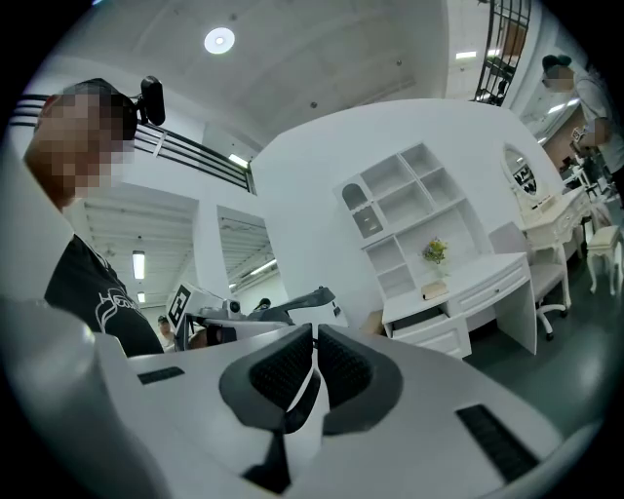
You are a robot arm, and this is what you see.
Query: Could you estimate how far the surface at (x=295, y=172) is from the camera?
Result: 203 centimetres
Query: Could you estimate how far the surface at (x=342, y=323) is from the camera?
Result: 122 centimetres
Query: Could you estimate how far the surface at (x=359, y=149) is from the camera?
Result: 159 centimetres
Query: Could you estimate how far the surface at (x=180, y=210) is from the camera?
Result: 154 centimetres
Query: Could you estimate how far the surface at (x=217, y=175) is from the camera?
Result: 210 centimetres
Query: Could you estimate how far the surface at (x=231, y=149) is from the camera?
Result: 373 centimetres
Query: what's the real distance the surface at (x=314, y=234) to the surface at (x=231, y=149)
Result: 437 centimetres
